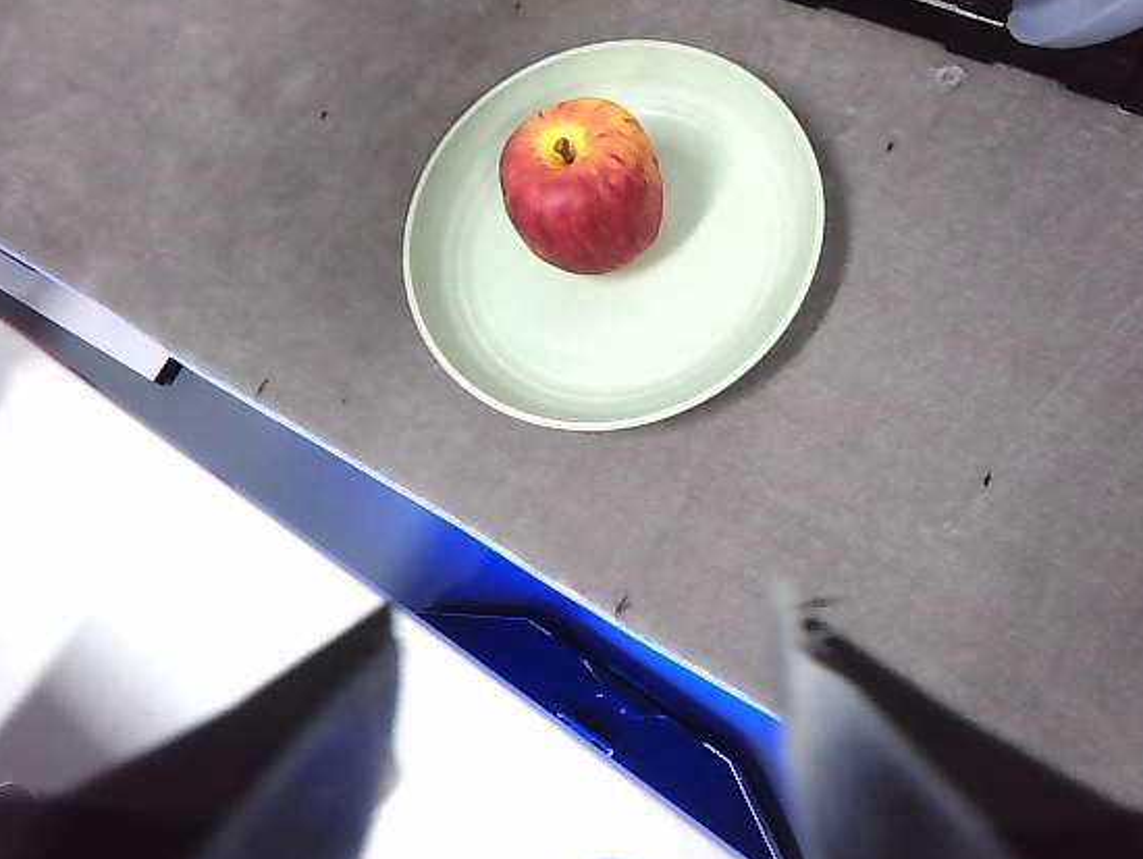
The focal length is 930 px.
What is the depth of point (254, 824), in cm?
8.3
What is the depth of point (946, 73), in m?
0.448
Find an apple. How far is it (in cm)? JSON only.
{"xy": [585, 184], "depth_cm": 39.3}
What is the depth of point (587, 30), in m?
0.500
